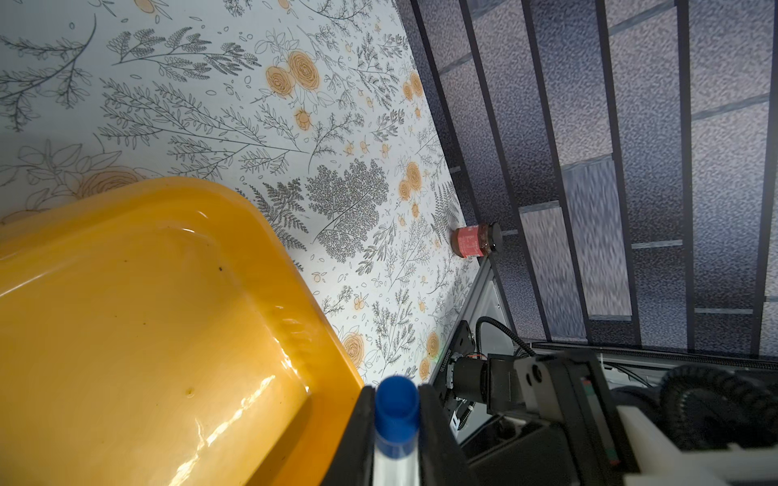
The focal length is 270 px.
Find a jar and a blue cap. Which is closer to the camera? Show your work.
Jar: pixel (476, 240), depth ≈ 49.9 cm
Blue cap: pixel (398, 393), depth ≈ 8.3 cm
Depths: 8.3 < 49.9
Answer: blue cap
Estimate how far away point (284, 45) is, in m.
0.29
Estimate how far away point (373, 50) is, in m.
0.41
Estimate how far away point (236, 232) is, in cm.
19.6
